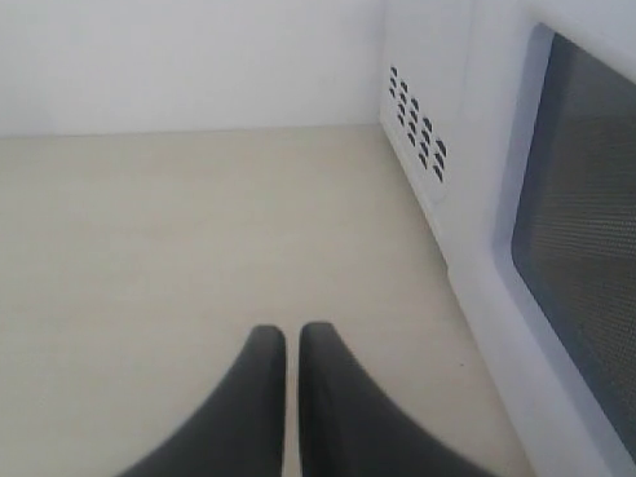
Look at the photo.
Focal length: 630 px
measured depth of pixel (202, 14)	0.580 metres
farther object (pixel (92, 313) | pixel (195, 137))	Pixel (195, 137)
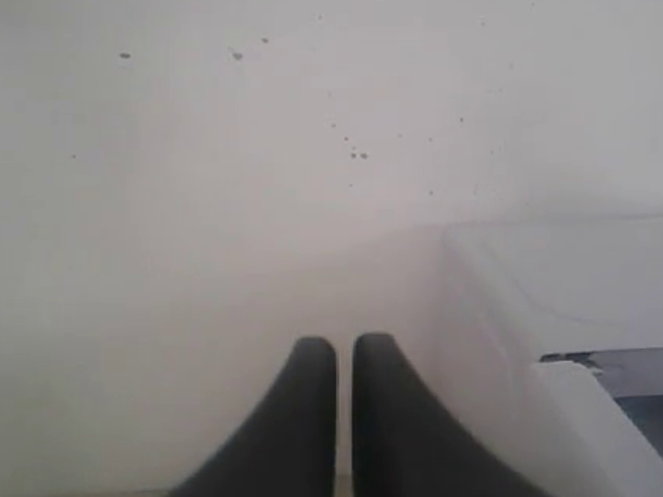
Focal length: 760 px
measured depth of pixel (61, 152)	0.617 metres
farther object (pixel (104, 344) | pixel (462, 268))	Pixel (104, 344)
